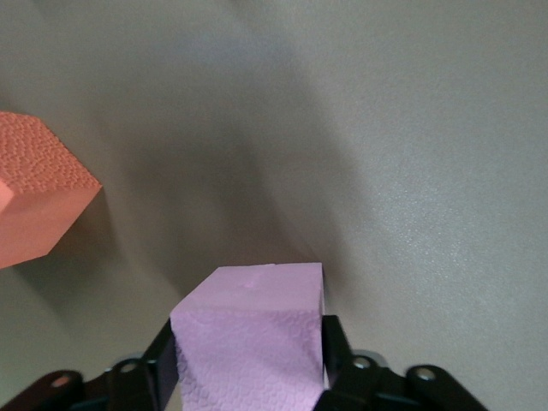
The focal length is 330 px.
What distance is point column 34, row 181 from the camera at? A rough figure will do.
about 16 cm

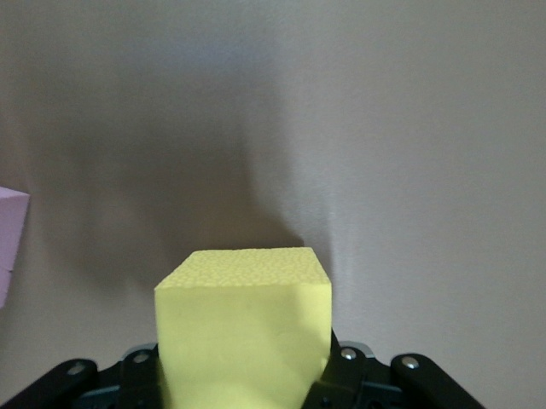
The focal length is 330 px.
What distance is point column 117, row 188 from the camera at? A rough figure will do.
about 17 cm

